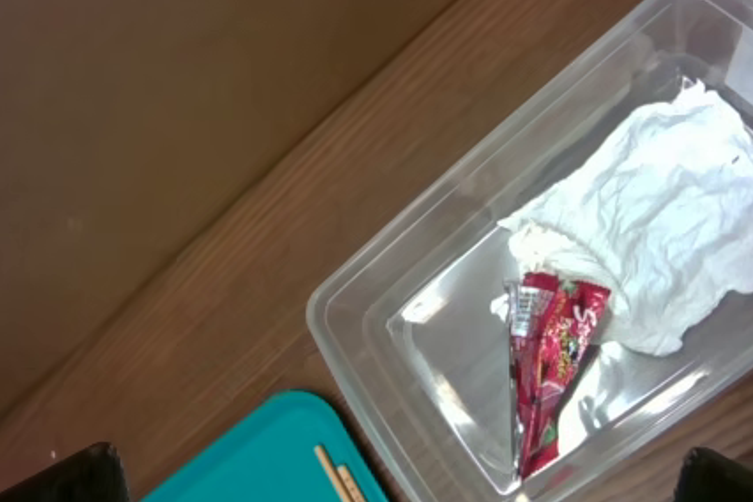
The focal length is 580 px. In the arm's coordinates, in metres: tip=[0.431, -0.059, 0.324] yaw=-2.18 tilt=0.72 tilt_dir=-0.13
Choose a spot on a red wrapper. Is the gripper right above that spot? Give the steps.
Red wrapper: at (557, 306)
Spot straight below the gripper: (580, 406)
Gap right in the picture ≈ -0.007 m
Gap up in the picture ≈ 0.064 m
Picture right, in the arm's axes = (cos(yaw), sin(yaw)) = (cos(-2.18), sin(-2.18)) = (-0.572, -0.820)
Picture up, in the arm's axes = (-sin(yaw), cos(yaw)) = (0.820, -0.572)
Move = gap right · picture right + gap up · picture up = -0.007 · (-0.572, -0.820) + 0.064 · (0.820, -0.572) = (0.056, -0.031) m
Target = tip + move = (0.431, -0.059) + (0.056, -0.031) = (0.487, -0.090) m
Distance to move = √(0.056² + (-0.031)²) = 0.064 m
Lined up (within 0.02 m)? 0.064 ≥ 0.02, so no
